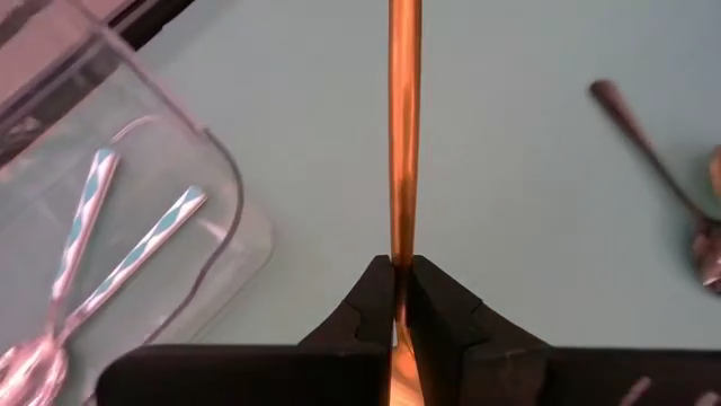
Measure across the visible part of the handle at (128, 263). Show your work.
Real size ≈ 12.2 cm
Opposite edges: (62, 331), (200, 191)
Apparent size = √((200 − 62)² + (331 − 191)²) = 197 px
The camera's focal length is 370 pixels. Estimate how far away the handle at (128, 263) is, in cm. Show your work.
Distance from the camera = focal length × real size ÷ apparent size = 370 × 12.2 ÷ 197 = 22.9 cm
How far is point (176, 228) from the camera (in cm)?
24.2
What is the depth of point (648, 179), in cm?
25.3
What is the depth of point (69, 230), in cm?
24.2
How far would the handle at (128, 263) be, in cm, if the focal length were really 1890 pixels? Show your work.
Distance from the camera = focal length × real size ÷ apparent size = 1890 × 12.2 ÷ 197 = 117.0 cm
